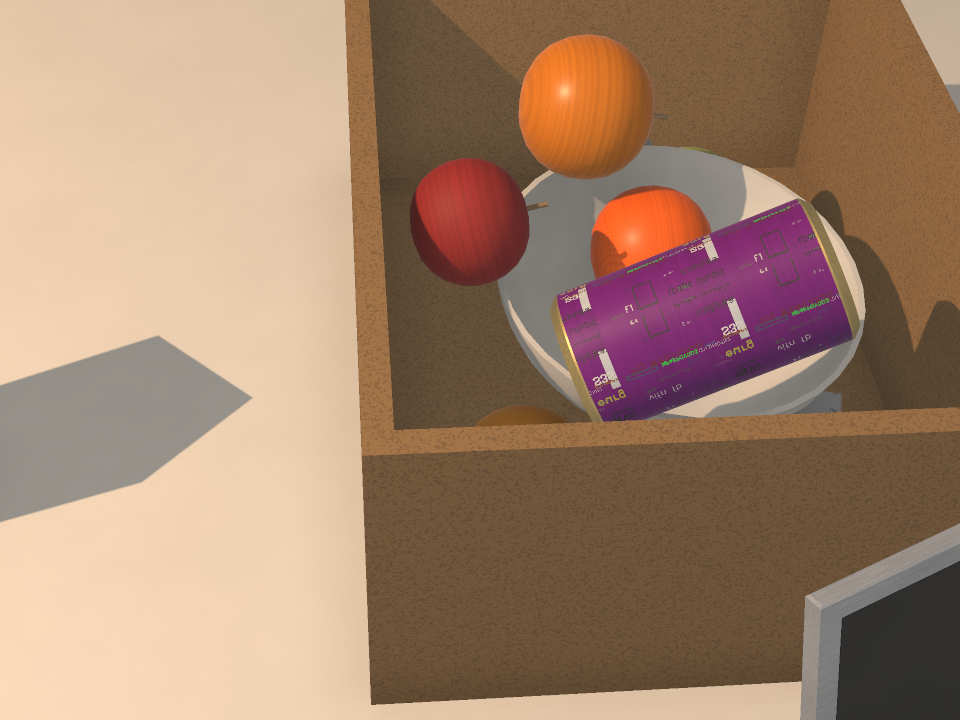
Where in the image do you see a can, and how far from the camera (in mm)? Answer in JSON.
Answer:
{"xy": [705, 315], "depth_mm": 647}

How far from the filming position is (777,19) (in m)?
0.921

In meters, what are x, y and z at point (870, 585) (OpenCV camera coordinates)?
(0.128, 0.074, 0.506)

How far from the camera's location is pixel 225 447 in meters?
0.816

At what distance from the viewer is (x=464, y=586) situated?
2.129 feet

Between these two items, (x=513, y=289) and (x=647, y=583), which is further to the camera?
(x=513, y=289)

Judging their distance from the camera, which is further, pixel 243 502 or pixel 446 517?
pixel 243 502

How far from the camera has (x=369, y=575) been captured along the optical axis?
2.094 ft

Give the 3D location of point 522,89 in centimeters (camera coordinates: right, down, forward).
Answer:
(2.2, -13.8, 78.4)

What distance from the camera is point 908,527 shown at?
2.119ft

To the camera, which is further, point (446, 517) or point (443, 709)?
point (443, 709)

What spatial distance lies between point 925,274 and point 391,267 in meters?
0.311

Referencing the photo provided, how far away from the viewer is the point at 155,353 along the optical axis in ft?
2.838

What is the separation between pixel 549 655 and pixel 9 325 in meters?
0.385

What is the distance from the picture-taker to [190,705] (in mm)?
702

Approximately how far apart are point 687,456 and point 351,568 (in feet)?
0.736

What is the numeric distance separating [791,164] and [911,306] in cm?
22.4

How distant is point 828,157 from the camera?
93.0cm
